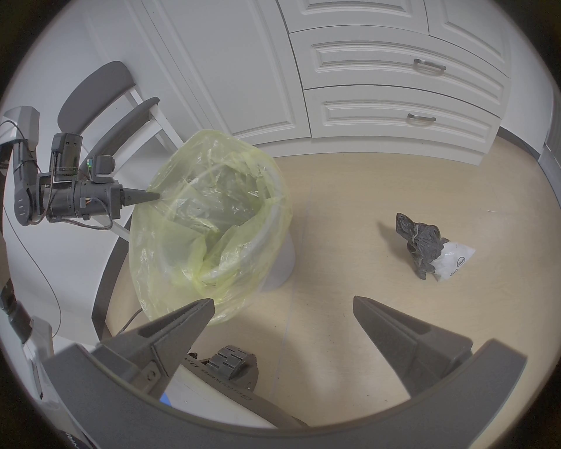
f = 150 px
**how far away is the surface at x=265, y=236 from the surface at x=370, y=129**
Roughly 549 millimeters.

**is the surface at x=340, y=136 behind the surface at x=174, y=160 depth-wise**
Yes.

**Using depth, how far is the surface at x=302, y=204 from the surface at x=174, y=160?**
Roughly 364 millimeters in a straight line.

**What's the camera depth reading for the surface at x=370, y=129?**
The depth is 426 millimeters.

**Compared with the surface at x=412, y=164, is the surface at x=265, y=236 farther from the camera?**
No.

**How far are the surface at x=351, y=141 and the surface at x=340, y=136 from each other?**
Close to 52 millimeters.

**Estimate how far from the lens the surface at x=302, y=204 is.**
The depth is 473 millimeters.

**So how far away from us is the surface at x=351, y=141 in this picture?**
I'd estimate 496 millimeters.

